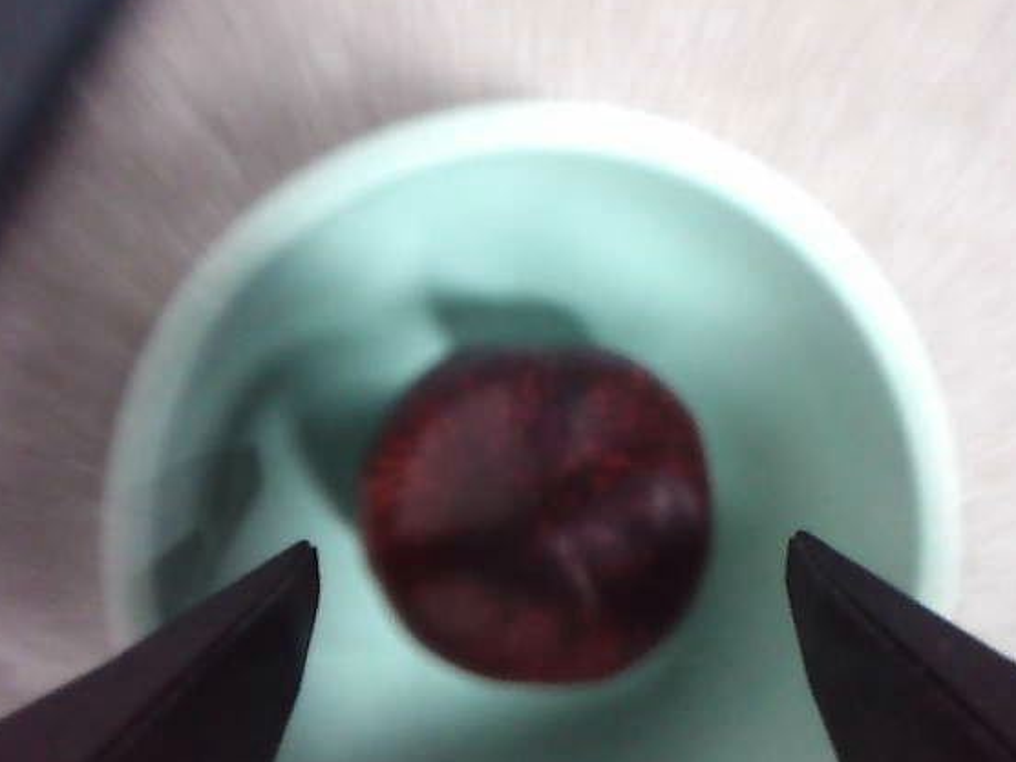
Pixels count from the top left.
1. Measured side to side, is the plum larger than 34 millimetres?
Yep
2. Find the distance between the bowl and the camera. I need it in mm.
Roughly 131 millimetres
